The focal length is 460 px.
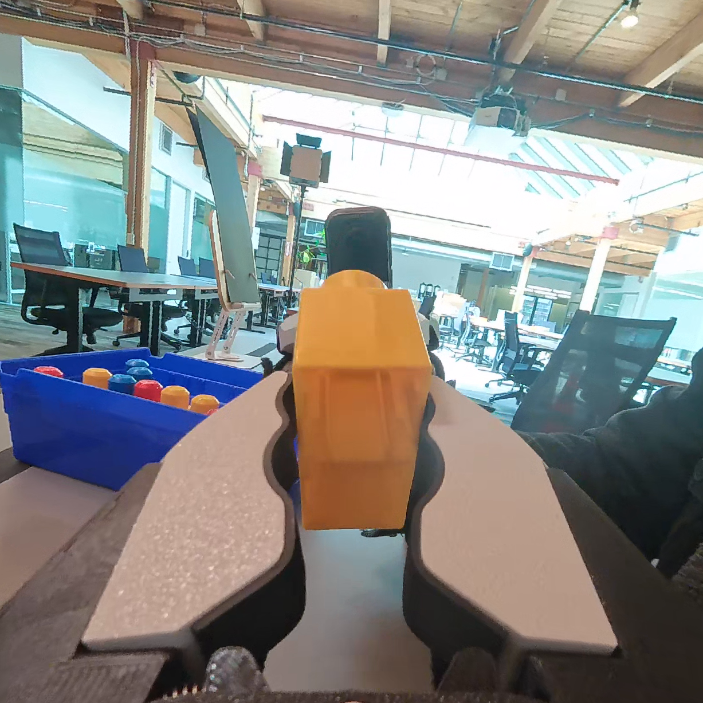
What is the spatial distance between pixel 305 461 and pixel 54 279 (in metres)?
3.800

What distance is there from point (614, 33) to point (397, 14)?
1878 mm

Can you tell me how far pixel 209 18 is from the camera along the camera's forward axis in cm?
511.5

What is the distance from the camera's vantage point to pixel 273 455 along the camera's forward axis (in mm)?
94

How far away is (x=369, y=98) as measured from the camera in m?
5.191

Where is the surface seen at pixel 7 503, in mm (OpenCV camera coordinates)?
(-293, 136, 386)

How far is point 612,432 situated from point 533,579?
0.428 meters

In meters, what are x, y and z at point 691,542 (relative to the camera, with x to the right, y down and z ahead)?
(0.270, 0.154, 0.339)

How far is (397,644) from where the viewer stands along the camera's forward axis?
0.931 feet

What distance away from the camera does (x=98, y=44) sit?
5.224 meters

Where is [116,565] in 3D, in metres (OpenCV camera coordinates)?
(-0.036, 0.034, 0.067)

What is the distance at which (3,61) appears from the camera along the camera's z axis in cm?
538.0

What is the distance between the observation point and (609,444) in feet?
1.373

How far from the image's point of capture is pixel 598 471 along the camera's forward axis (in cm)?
40.8

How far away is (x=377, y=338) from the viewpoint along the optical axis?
0.378ft
